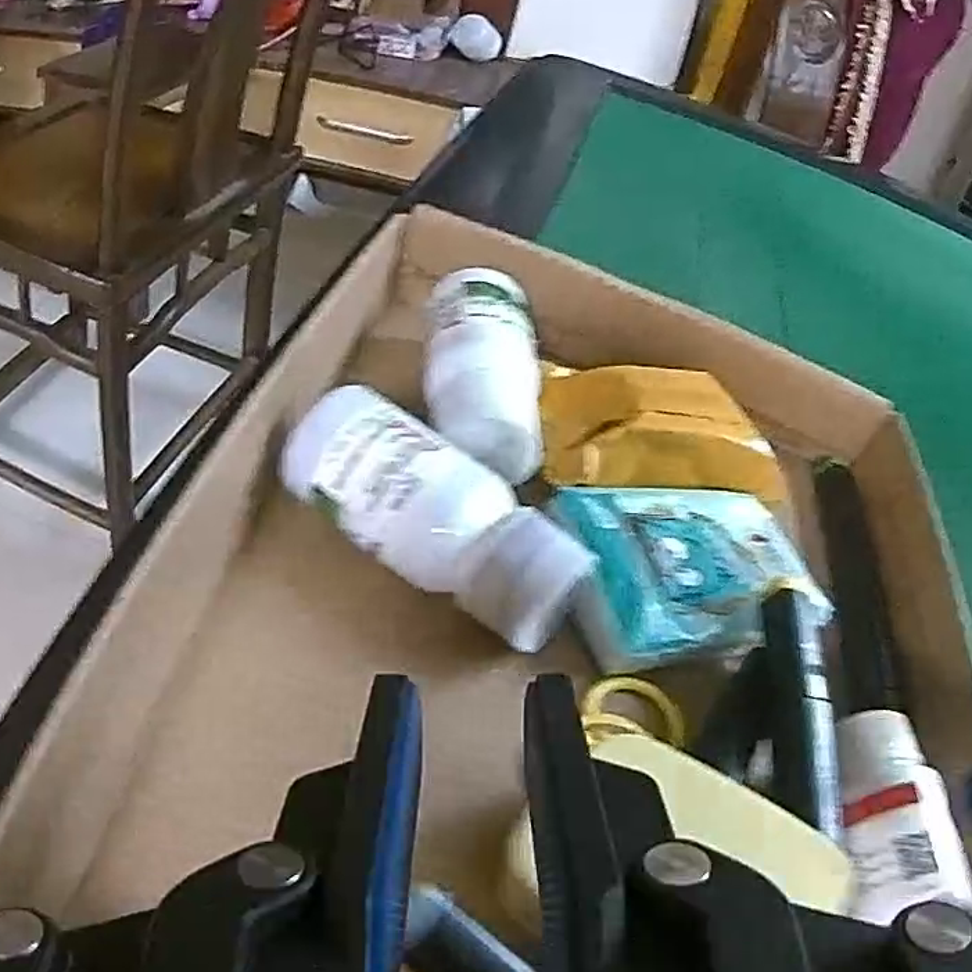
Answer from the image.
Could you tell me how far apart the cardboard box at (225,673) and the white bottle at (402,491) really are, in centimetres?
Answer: About 6.2 centimetres
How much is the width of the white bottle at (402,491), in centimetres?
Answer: About 3.3 centimetres
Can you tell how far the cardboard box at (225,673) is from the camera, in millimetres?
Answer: About 194 millimetres
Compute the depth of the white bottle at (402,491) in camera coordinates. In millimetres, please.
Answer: About 206 millimetres
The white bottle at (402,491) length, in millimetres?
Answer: About 82 millimetres
